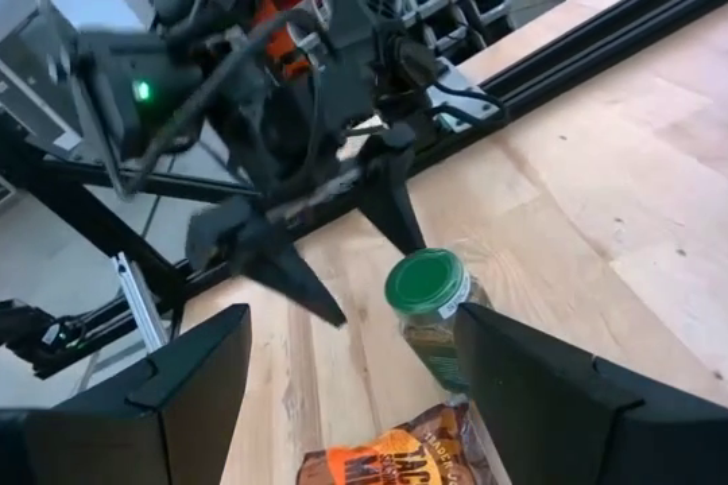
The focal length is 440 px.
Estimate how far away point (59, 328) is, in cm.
65.3
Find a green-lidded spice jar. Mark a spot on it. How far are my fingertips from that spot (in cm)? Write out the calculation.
Where the fingertips would meet: pixel (351, 319), depth ≈ 10.9 cm
Green-lidded spice jar: pixel (432, 283), depth ≈ 23.0 cm
Ahead = object depth − fingertip depth = 23.0 − 10.9 = 12.1 cm
Right of the fingertips ≈ 5.4 cm
Down from the fingertips ≈ 0.2 cm
Total distance = √(ahead² + right² + down²) = √(12.1² + 5.4² + 0.2²) = 13.3 cm
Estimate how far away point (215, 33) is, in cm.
26.7
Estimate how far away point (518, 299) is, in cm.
31.6
